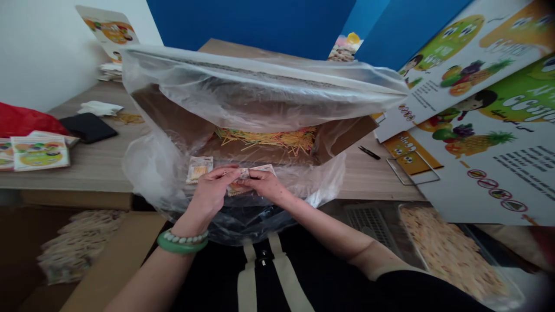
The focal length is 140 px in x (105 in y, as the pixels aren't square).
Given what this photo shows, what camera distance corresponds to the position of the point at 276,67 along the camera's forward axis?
17.3cm

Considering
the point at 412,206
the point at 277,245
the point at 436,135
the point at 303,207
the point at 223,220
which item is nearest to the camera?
the point at 303,207

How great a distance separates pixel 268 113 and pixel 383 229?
3.542 feet

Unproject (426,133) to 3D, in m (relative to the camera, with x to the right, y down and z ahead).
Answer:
(0.562, -0.107, 0.494)

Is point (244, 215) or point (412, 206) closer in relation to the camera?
point (244, 215)

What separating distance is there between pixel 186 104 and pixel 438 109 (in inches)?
27.72

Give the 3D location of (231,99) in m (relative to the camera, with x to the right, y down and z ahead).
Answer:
(-0.046, -0.082, 0.148)

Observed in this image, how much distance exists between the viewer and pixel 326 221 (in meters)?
0.27

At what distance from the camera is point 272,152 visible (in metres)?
0.46

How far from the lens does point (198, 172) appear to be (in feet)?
1.22

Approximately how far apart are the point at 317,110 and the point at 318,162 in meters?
0.32

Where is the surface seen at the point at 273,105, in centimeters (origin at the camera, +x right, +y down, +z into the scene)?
(0.0, -7.8, 15.9)

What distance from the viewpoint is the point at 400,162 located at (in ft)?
1.89

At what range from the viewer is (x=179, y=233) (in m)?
0.21

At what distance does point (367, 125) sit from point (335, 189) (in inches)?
9.68

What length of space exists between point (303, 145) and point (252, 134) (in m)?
0.20

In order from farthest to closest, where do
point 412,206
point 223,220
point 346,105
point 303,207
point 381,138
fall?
point 412,206
point 381,138
point 223,220
point 303,207
point 346,105

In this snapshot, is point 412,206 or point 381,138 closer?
point 381,138

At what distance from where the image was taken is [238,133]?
0.48 m

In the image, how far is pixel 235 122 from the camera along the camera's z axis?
17.6cm

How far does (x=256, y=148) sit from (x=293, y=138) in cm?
15.2

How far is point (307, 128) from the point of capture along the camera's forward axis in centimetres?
50.8

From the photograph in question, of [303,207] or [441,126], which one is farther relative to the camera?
[441,126]
